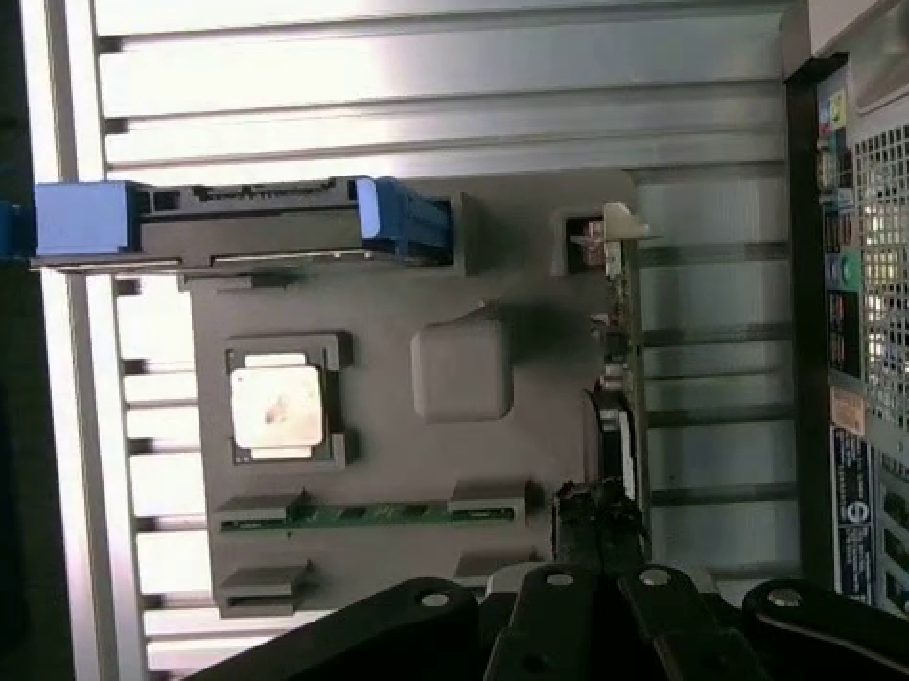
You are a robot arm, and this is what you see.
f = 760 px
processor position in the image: <275, 398>
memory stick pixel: <374, 513>
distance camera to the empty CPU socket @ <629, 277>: not in frame
